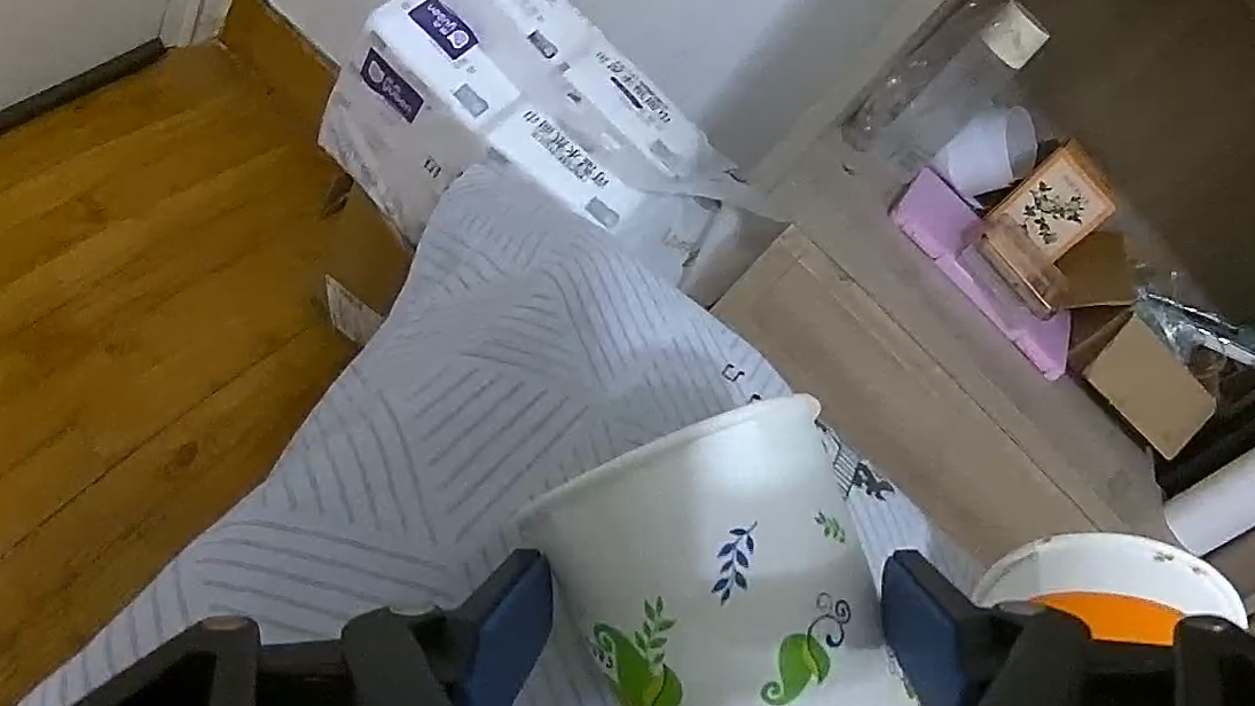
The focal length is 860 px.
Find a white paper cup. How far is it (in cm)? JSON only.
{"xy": [707, 561], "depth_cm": 13.9}
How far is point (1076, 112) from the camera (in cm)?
70.0
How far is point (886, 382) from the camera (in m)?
0.560
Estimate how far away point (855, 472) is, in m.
0.264
